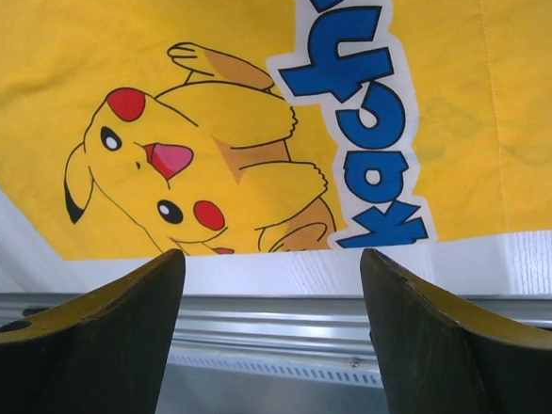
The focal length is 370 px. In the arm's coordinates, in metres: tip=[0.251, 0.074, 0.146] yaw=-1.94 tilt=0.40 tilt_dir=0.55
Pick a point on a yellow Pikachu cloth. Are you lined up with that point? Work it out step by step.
Yellow Pikachu cloth: pixel (262, 59)
Spot straight below the gripper: (335, 125)
Gap right in the image ~ -0.052 m
Gap up in the image ~ 0.039 m
Image right, in the arm's axes = (cos(yaw), sin(yaw)) = (cos(-1.94), sin(-1.94)) = (-0.361, -0.933)
Image up, in the arm's axes = (-sin(yaw), cos(yaw)) = (0.933, -0.361)
Move = gap right * image right + gap up * image up = -0.052 * (-0.361, -0.933) + 0.039 * (0.933, -0.361) = (0.055, 0.034) m
Goal = tip + move = (0.251, 0.074) + (0.055, 0.034) = (0.306, 0.108) m
Distance to move = sqrt(0.055**2 + 0.034**2) = 0.065 m
Lined up (within 0.02 m)? 0.065 >= 0.02, so no
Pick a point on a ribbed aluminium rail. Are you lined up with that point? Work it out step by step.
Ribbed aluminium rail: pixel (271, 318)
Spot straight below the gripper: (335, 125)
Gap right in the image ~ -0.050 m
Gap up in the image ~ -0.251 m
Image right, in the arm's axes = (cos(yaw), sin(yaw)) = (cos(-1.94), sin(-1.94)) = (-0.361, -0.933)
Image up, in the arm's axes = (-sin(yaw), cos(yaw)) = (0.933, -0.361)
Move = gap right * image right + gap up * image up = -0.050 * (-0.361, -0.933) + (-0.251) * (0.933, -0.361) = (-0.216, 0.137) m
Goal = tip + move = (0.251, 0.074) + (-0.216, 0.137) = (0.035, 0.211) m
Distance to move = sqrt((-0.216)**2 + 0.137**2) = 0.256 m
Lined up (within 0.02 m)? 0.256 >= 0.02, so no
